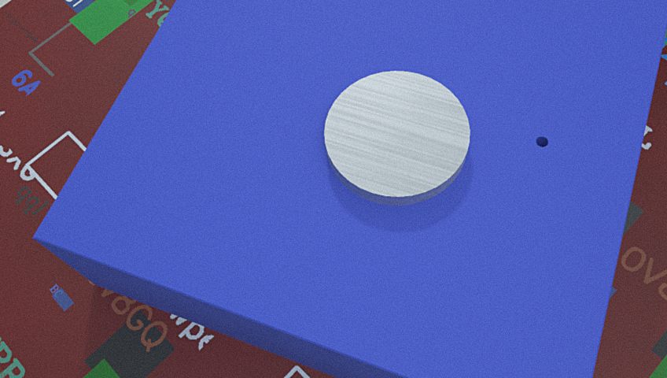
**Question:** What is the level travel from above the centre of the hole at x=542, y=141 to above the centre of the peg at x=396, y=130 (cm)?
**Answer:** 5.1 centimetres.

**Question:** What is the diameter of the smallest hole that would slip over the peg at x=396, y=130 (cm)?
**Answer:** 5.0 centimetres.

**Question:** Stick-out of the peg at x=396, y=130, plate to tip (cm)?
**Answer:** 0.7 centimetres.

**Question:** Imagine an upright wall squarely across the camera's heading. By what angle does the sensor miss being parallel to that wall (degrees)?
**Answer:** 64 deg.

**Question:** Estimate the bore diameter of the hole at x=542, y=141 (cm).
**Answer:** 0.4 centimetres.

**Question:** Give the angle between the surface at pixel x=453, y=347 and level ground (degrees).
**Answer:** 0 deg.

